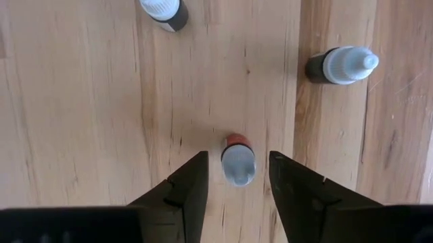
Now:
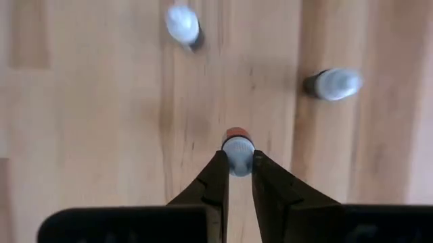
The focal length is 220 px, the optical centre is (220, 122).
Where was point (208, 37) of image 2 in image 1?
[193, 11]
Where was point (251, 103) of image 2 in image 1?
[245, 91]
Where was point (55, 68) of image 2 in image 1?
[12, 57]
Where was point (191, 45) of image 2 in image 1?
[170, 22]
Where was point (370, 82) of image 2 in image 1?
[383, 62]
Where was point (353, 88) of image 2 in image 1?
[370, 67]
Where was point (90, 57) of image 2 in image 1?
[53, 42]
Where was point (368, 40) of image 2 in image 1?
[381, 11]
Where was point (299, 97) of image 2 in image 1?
[300, 82]
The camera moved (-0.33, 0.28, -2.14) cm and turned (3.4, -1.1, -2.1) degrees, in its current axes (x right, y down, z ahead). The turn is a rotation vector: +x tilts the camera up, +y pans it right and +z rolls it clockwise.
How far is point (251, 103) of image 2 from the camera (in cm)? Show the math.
Same point in image 1: (245, 91)
Lens distortion: small
Corrected for the turn = (245, 91) rotated by (-3.4, 1.1, 2.1) degrees = (250, 105)
Parallax in y = 105 − 103 = 2 px, too small to triangulate
Depth ≈ 15.9 cm
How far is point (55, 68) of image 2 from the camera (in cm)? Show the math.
Same point in image 1: (12, 57)
Lens distortion: small
Corrected for the turn = (12, 57) rotated by (-3.4, 1.1, 2.1) degrees = (25, 65)
Parallax in x = 25 − 55 = -30 px
Pixels from centre = 25 − 220 = -195 px
Depth = (focal length × move right − pixels from centre × move ahead) ÷ parallax = (220 × (-0.33) − (-195) × (-2.14)) ÷ (-30) = (-72.6 − 417.3) ÷ (-30) = -489.9 ÷ (-30) = 16.3 cm
